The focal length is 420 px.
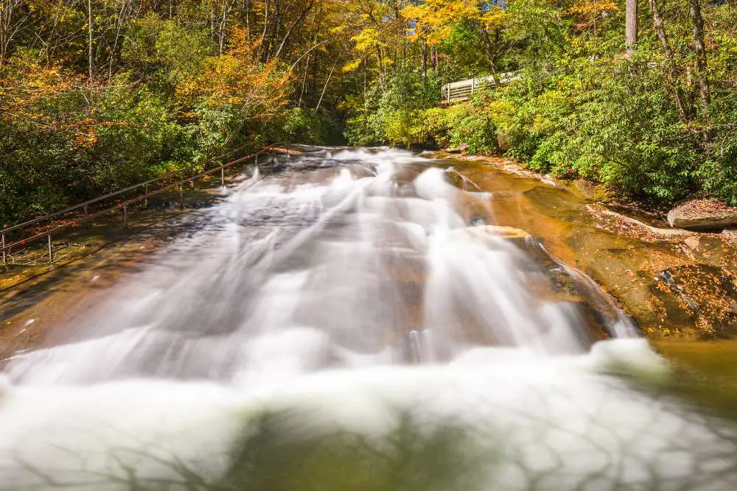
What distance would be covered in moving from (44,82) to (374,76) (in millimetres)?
29368

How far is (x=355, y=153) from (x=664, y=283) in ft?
48.6

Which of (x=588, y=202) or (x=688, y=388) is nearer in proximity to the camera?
(x=688, y=388)

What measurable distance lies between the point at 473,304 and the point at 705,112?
6.88m

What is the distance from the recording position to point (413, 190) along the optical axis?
1257cm

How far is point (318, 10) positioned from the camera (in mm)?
30062

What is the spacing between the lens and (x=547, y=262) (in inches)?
313

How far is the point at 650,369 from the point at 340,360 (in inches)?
163

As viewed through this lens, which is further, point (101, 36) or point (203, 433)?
point (101, 36)

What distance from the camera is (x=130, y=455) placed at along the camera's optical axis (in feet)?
13.3

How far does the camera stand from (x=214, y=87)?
50.0 ft

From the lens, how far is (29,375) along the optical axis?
503 centimetres

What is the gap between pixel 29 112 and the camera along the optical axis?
28.0ft

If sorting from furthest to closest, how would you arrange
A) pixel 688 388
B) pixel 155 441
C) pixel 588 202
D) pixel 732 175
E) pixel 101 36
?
pixel 101 36
pixel 588 202
pixel 732 175
pixel 688 388
pixel 155 441

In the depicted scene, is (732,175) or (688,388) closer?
(688,388)

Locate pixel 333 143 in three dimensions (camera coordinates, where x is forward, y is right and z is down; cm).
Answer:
(3400, -283, -821)

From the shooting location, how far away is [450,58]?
28953 millimetres

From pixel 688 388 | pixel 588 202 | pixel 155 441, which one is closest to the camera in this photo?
pixel 155 441

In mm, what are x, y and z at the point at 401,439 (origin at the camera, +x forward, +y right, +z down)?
(4391, 342, 2020)

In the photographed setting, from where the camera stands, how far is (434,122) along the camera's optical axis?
20.4 metres

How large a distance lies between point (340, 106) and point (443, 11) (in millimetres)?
16708

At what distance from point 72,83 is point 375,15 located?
20408mm

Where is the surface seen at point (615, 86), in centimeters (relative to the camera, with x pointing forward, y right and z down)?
(949, 557, -359)
